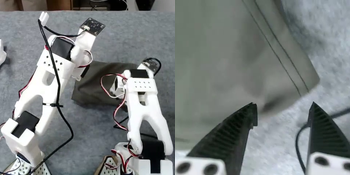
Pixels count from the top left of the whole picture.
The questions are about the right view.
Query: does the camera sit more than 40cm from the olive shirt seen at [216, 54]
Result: No
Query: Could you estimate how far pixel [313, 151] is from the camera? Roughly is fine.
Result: 8cm
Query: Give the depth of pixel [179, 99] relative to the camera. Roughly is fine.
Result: 18cm
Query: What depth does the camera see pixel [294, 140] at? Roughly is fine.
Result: 19cm
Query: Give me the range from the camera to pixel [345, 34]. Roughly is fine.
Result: 13cm
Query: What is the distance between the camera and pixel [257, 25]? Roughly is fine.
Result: 14cm
